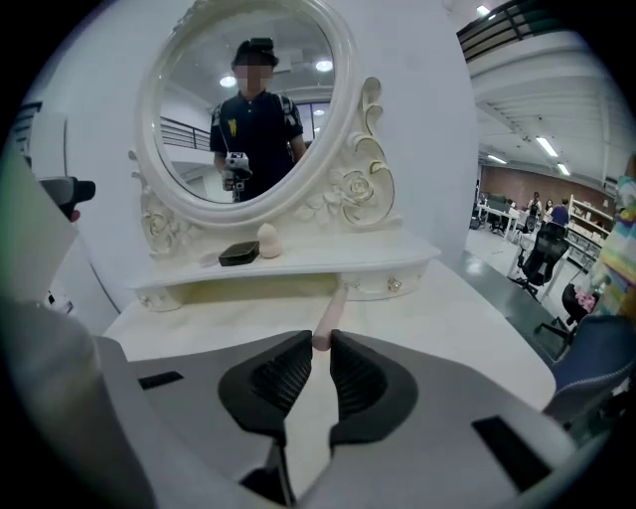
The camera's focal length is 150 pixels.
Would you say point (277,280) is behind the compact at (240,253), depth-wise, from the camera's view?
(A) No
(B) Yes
B
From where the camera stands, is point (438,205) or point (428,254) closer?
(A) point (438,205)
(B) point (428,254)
B
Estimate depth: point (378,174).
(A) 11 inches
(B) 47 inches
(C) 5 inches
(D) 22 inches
A
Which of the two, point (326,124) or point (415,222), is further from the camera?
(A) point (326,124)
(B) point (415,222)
B
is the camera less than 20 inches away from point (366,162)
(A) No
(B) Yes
B
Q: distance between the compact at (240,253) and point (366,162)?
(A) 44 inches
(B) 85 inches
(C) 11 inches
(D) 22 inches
C
